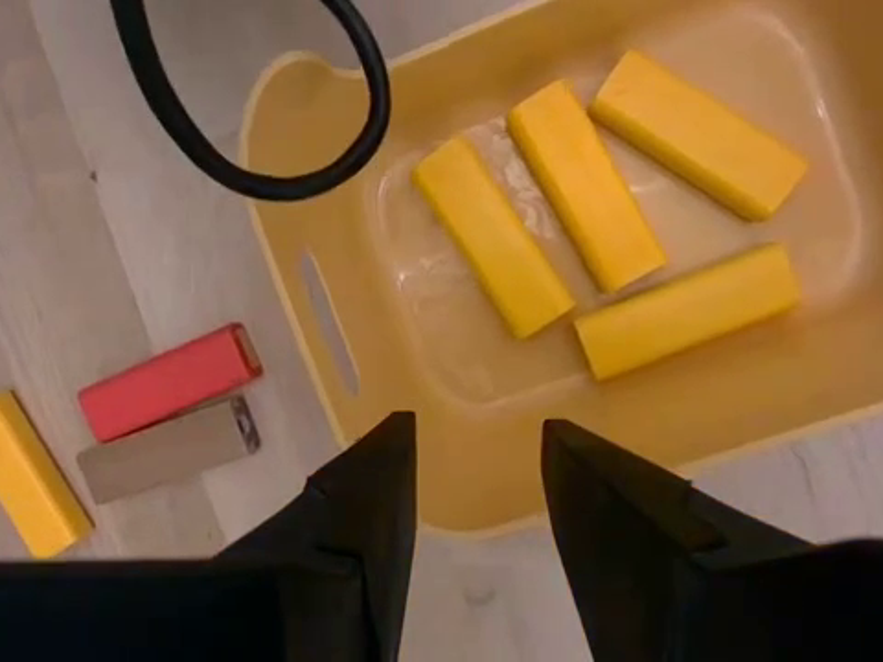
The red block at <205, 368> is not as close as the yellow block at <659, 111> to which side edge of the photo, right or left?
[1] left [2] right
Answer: 2
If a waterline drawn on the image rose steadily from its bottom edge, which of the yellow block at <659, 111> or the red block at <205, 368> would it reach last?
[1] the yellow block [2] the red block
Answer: 1
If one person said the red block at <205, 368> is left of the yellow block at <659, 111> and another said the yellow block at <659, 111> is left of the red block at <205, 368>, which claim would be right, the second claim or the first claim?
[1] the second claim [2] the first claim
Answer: 2
